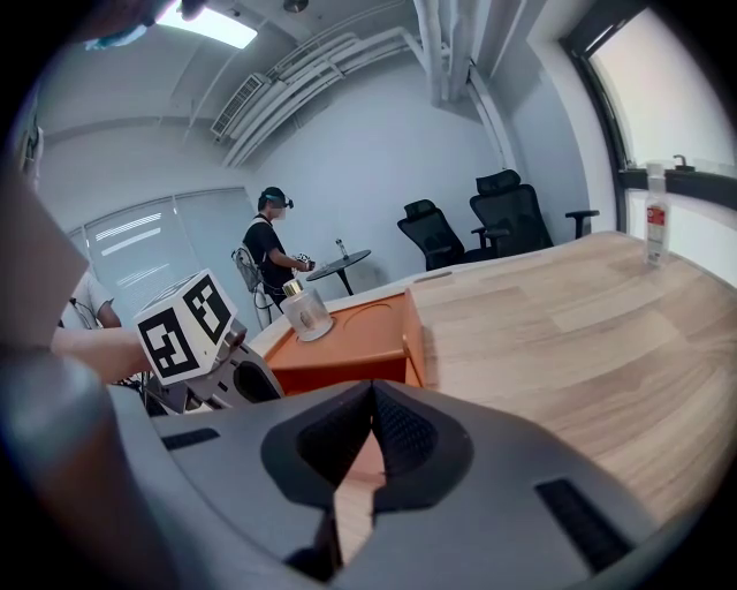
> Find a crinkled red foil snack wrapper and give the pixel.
No crinkled red foil snack wrapper in view.
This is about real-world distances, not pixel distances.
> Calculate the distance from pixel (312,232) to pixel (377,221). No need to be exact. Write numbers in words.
Three feet.
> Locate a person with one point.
(271,259)
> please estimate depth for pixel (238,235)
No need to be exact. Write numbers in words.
Six feet.
